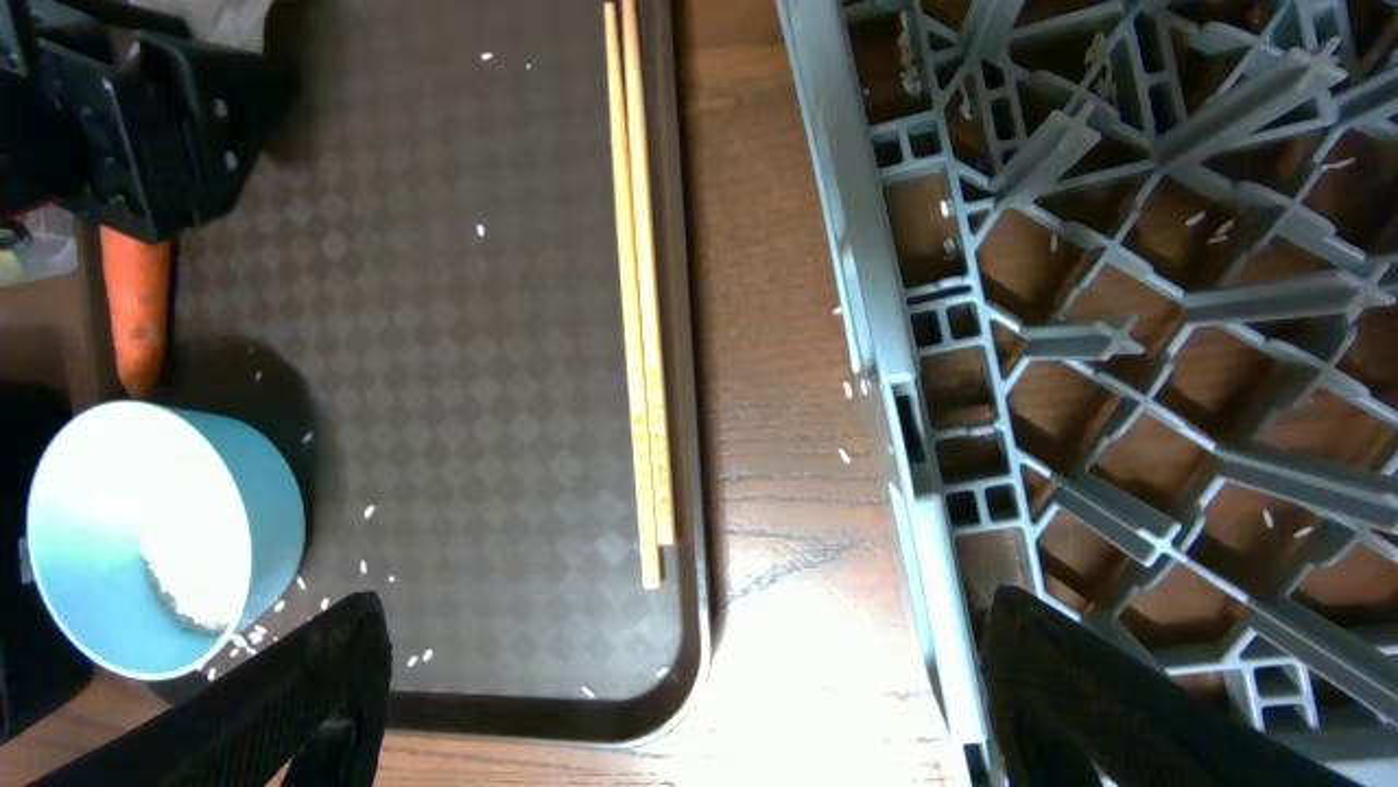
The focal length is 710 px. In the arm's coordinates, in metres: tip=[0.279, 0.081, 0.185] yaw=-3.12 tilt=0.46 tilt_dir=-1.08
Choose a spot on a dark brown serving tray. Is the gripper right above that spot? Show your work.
Dark brown serving tray: pixel (400, 337)
Going straight down, the gripper lands at: (799, 466)
Error right in the picture ~ -0.177 m
Error up in the picture ~ 0.052 m
Picture right, in the arm's axes = (cos(yaw), sin(yaw)) = (cos(-3.12), sin(-3.12)) = (-1.000, -0.022)
Picture up, in the arm's axes = (-sin(yaw), cos(yaw)) = (0.022, -1.000)
Move = error right * picture right + error up * picture up = -0.177 * (-1.000, -0.022) + 0.052 * (0.022, -1.000) = (0.178, -0.048) m
Goal = tip + move = (0.279, 0.081) + (0.178, -0.048) = (0.457, 0.033) m
Distance to move = sqrt(0.178**2 + (-0.048)**2) = 0.184 m
Lined up (within 0.02 m)? 0.184 >= 0.02, so no
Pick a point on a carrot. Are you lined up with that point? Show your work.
Carrot: pixel (134, 261)
Going straight down, the gripper lands at: (799, 466)
Error right in the picture ~ -0.303 m
Error up in the picture ~ 0.088 m
Picture right, in the arm's axes = (cos(yaw), sin(yaw)) = (cos(-3.12), sin(-3.12)) = (-1.000, -0.022)
Picture up, in the arm's axes = (-sin(yaw), cos(yaw)) = (0.022, -1.000)
Move = error right * picture right + error up * picture up = -0.303 * (-1.000, -0.022) + 0.088 * (0.022, -1.000) = (0.305, -0.081) m
Goal = tip + move = (0.279, 0.081) + (0.305, -0.081) = (0.584, 0.000) m
Distance to move = sqrt(0.305**2 + (-0.081)**2) = 0.316 m
Lined up (within 0.02 m)? 0.316 >= 0.02, so no
